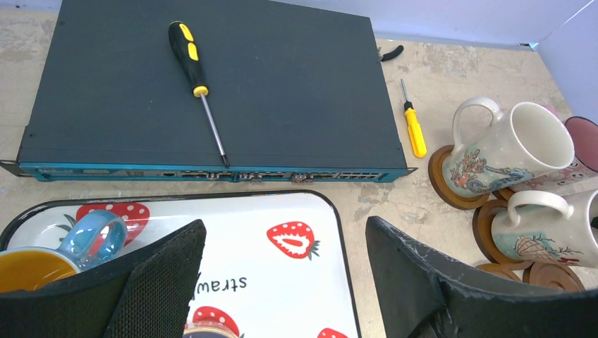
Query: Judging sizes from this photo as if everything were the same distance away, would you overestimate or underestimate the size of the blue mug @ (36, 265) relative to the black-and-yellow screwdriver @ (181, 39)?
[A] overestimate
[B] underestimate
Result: [A] overestimate
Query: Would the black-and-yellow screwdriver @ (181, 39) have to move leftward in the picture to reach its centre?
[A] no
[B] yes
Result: [A] no
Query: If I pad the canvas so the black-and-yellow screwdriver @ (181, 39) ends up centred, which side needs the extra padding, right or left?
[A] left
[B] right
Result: [A] left
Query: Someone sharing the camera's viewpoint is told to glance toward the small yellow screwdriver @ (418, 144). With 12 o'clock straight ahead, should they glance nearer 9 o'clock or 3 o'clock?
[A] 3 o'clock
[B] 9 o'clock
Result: [A] 3 o'clock
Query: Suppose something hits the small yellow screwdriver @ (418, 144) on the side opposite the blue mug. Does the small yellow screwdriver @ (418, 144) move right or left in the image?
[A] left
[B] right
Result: [A] left
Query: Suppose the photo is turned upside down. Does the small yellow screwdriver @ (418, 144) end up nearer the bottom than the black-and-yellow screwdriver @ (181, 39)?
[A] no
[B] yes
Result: [A] no
